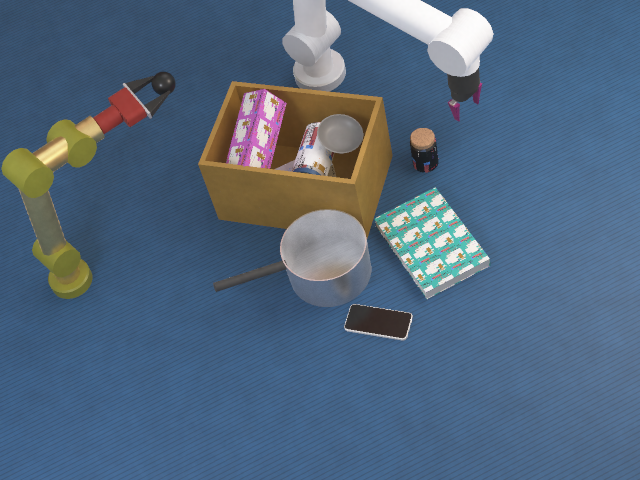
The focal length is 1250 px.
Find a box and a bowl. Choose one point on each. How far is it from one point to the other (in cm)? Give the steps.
Box: pixel (256, 130), depth ≈ 292.8 cm
Bowl: pixel (340, 133), depth ≈ 298.6 cm
Offset in the image plane ≈ 19.7 cm
Depth offset = 298.6 - 292.8 = 5.8 cm
Distance = √(offset in the image plane² + depth offset²) = √(19.7² + 5.8²) = 20.5 cm
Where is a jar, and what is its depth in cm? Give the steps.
Location: (424, 150)
Edge pixels: (420, 128), (427, 171)
Size in pixels = √((427 - 420)² + (171 - 128)²) = 44 px
Actual size ≈ 11.1 cm
Distance = focal length × actual size / size in pixels = 1250 × 11.1 / 44 = 315.3 cm
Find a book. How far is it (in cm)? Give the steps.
Location: (432, 243)
Edge pixels: (402, 262), (461, 221)
Size in pixels = √((461 - 402)² + (262 - 221)²) = 72 px
Actual size ≈ 17.4 cm
Distance = focal length × actual size / size in pixels = 1250 × 17.4 / 72 = 302.1 cm
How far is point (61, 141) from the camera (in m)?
2.800
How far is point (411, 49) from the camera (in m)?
3.325
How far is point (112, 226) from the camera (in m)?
3.137
